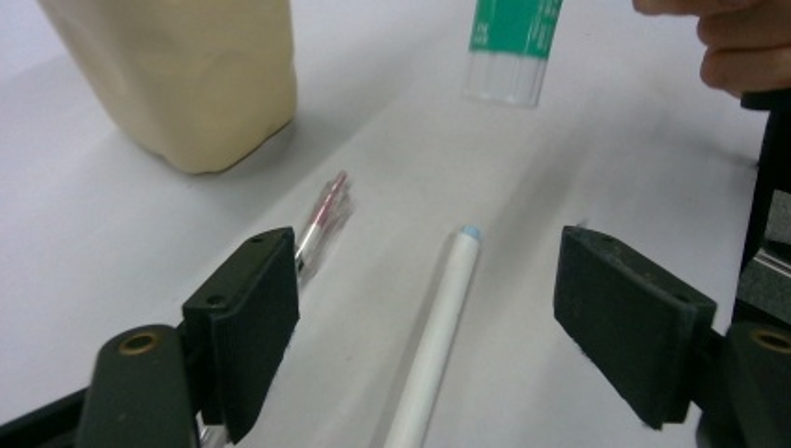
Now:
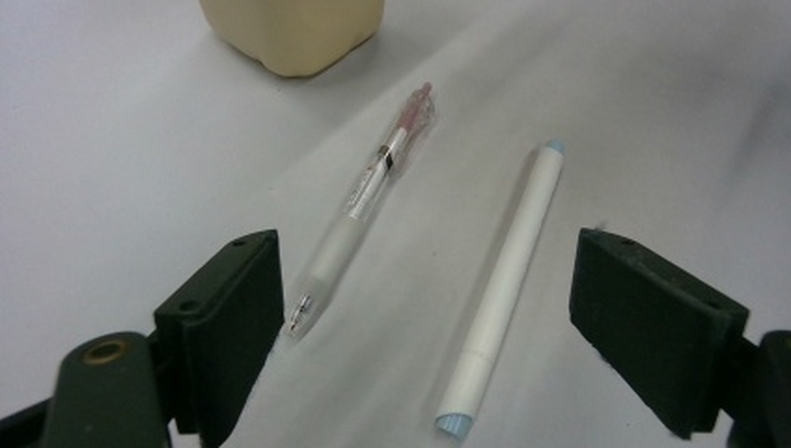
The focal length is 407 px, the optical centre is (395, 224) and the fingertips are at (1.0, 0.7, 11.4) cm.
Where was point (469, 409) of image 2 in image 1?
out of view
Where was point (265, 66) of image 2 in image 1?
[172, 164]
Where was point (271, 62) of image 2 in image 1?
[178, 160]
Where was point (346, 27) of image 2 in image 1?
[255, 121]
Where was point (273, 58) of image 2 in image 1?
[179, 157]
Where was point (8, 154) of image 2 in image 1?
out of view
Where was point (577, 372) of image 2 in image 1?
out of view
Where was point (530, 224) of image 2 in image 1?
[449, 312]
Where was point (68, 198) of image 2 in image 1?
out of view
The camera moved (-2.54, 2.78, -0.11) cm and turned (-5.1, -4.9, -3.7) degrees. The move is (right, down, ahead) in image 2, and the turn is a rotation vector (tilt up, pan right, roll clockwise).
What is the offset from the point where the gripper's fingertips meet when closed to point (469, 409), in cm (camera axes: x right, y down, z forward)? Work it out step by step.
In image 1: out of view, so can't triangulate
Depth ≈ 14.3 cm
Right of the camera = (x − centre x) × depth / focal length = (469 − 395) × 14.3 / 407 = 2.6 cm
Down from the camera = (y − centre y) × depth / focal length = (409 − 224) × 14.3 / 407 = 6.5 cm
From the fingertips = (right, down, depth) − fingertips = (2.6, 6.5, 14.3) − (1.0, 0.7, 11.4) = (1.6, 5.8, 2.9) cm
Is that point where the fingertips would close? no
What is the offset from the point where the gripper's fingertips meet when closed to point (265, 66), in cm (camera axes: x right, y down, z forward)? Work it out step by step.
In image 1: (172, 164)
Lens distortion: small
Corrected for the turn = (172, 164) rotated by (5.1, 4.9, 3.7) degrees = (217, 117)
Parallax in y = 117 − 66 = 51 px
Pixels from centre = 117 − 224 = -107 px
Depth = (focal length × move down − pixels from centre × move ahead) / parallax = (407 × 2.78 − (-107) × (-0.11)) / 51 = (1131.46 − 11.77) / 51 = 1119.69 / 51 = 22.0 cm
Right of the camera = (x − centre x) × depth / focal length = (265 − 395) × 22.0 / 407 = -7.0 cm
Down from the camera = (y − centre y) × depth / focal length = (66 − 224) × 22.0 / 407 = -8.5 cm
From the fingertips = (right, down, depth) − fingertips = (-7.0, -8.5, 22.0) − (1.0, 0.7, 11.4) = (-8.0, -9.2, 10.6) cm
Is that point where the fingertips would close? no
